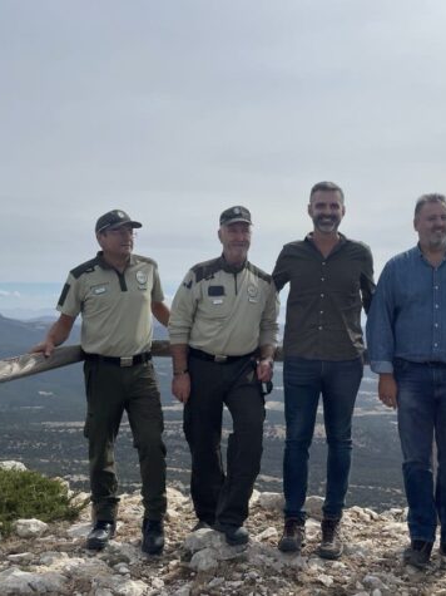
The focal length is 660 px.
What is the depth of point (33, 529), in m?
5.977
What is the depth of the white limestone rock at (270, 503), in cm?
678.9
